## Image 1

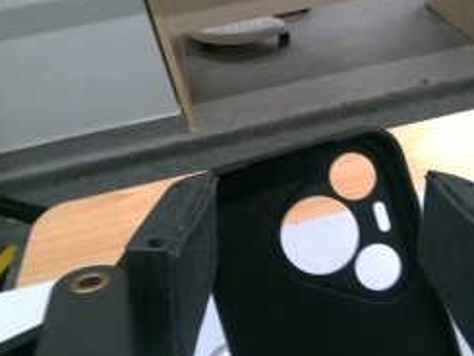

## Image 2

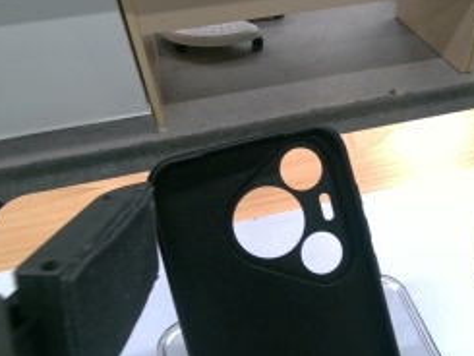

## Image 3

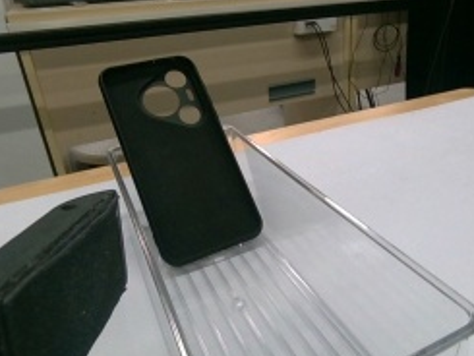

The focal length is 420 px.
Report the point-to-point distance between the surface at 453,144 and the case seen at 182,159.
About 0.32 m

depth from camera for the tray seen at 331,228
About 0.22 m

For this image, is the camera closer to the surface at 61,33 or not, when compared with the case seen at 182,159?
No

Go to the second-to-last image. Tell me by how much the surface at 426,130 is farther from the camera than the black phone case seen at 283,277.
About 0.22 m

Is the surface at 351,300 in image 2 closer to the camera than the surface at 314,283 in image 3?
Yes

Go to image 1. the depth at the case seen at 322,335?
About 0.15 m

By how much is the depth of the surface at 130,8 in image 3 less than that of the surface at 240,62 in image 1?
0.41 m

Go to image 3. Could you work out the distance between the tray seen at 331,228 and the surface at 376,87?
About 1.79 m

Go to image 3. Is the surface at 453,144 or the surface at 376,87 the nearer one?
The surface at 453,144

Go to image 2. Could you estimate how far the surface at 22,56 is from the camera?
About 1.23 m

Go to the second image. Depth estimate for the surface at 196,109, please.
About 1.54 m

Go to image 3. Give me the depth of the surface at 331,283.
About 0.24 m

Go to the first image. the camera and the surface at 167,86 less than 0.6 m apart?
No

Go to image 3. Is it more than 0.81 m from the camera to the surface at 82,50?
Yes

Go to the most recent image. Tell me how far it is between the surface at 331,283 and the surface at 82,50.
About 1.33 m

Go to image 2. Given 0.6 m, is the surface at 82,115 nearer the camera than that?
No

